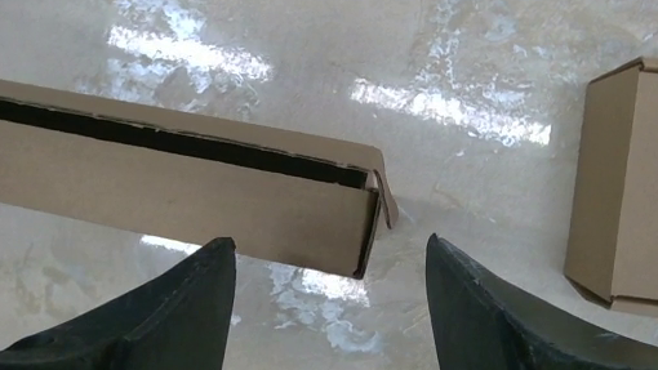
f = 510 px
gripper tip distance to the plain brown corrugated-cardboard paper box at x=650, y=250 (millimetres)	162
